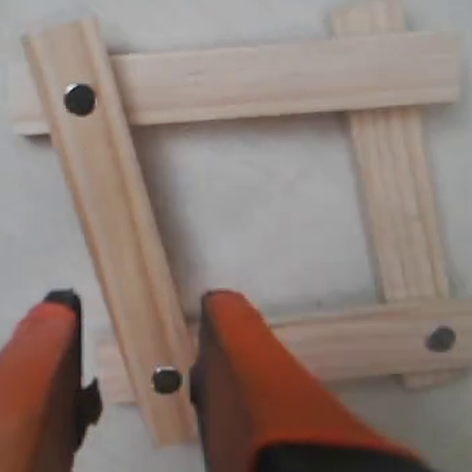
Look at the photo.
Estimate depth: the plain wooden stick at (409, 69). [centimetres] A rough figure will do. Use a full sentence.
From the lens, the plain wooden stick at (409, 69) is about 16cm away.
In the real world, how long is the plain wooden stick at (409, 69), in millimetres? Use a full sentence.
The longest measurement of the plain wooden stick at (409, 69) is around 83mm.
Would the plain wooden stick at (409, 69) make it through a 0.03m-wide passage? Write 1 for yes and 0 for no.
1
